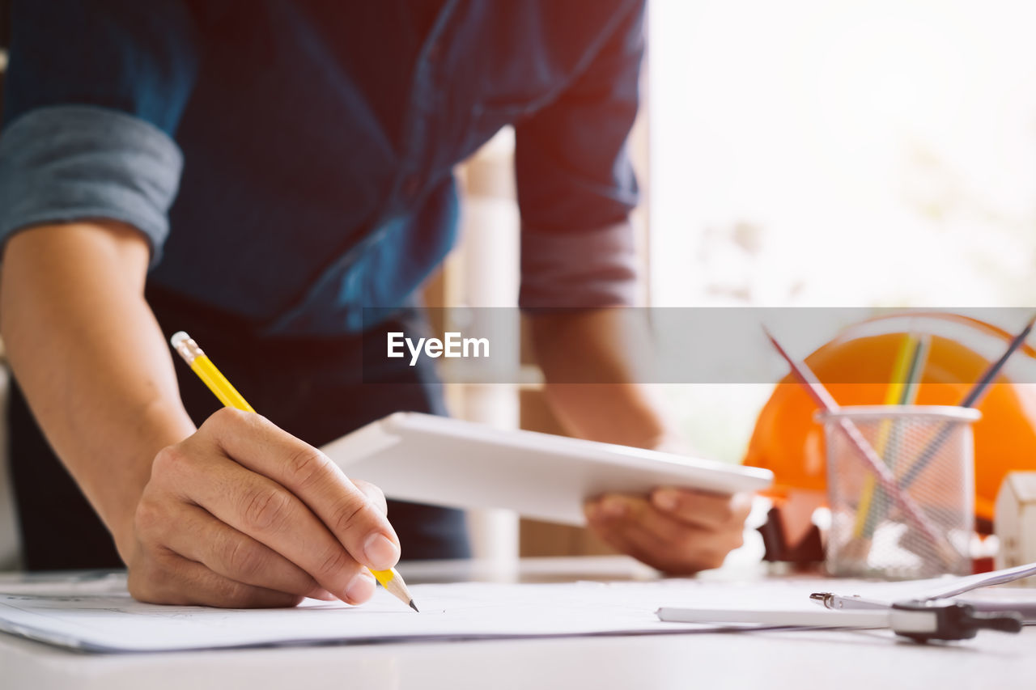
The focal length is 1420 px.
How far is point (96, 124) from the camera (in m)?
0.75
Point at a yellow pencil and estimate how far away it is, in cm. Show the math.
Location: (241, 403)
Opposite edges: (175, 332), (415, 611)
Apparent size = sqrt((415 - 175)^2 + (611 - 332)^2) = 368 px
Physical size ≈ 16.2 cm
Depth = focal length * physical size / apparent size = 1420 * 16.2 / 368 = 62.5 cm
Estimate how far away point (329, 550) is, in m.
0.57
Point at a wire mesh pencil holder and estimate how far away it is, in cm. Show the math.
Location: (914, 498)
Opposite edges: (892, 577), (909, 405)
Apparent size = sqrt((909 - 892)^2 + (577 - 405)^2) = 173 px
Physical size ≈ 9.7 cm
Depth = focal length * physical size / apparent size = 1420 * 9.7 / 173 = 79.6 cm
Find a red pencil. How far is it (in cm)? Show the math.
Location: (866, 453)
Opposite edges: (765, 327), (951, 560)
Apparent size = sqrt((951 - 765)^2 + (560 - 327)^2) = 298 px
Physical size ≈ 16.8 cm
Depth = focal length * physical size / apparent size = 1420 * 16.8 / 298 = 80.1 cm
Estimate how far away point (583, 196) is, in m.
1.16
